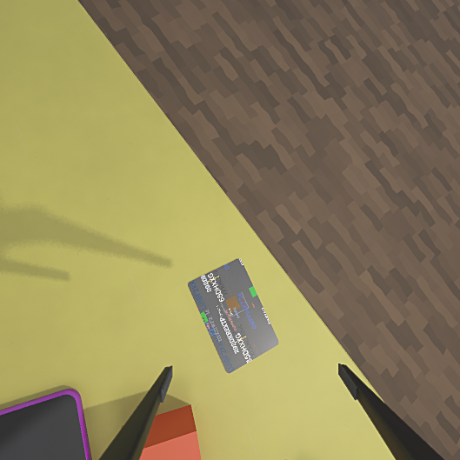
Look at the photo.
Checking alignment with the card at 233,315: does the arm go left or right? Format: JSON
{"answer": "left"}
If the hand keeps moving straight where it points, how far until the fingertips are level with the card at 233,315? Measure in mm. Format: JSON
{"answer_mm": 118}
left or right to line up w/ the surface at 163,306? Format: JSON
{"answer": "left"}
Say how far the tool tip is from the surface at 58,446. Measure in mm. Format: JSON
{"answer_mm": 177}
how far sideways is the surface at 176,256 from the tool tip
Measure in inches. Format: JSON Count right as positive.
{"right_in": -2.4}
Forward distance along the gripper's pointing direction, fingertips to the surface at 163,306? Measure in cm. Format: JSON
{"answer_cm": 10.7}
